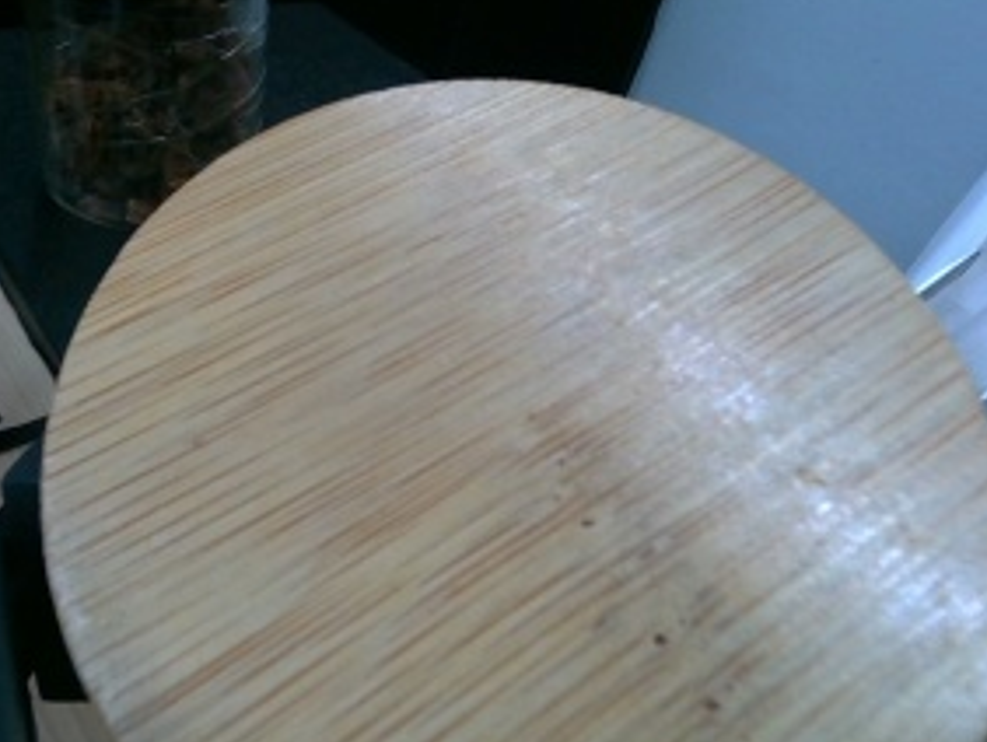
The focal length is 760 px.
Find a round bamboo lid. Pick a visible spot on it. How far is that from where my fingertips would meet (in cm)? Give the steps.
Where the fingertips would meet: pixel (450, 382), depth ≈ 11.2 cm
Round bamboo lid: pixel (526, 428), depth ≈ 6.8 cm
Forward = object depth − fingertip depth = 6.8 − 11.2 = -4.4 cm
Right of the fingertips ≈ 0.3 cm
Down from the fingertips ≈ 0.2 cm
Distance = √(forward² + right² + down²) = √((-4.4)² + 0.3² + 0.2²) = 4.4 cm
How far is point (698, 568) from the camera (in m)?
0.062
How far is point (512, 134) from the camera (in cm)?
8.8
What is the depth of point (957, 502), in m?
0.066
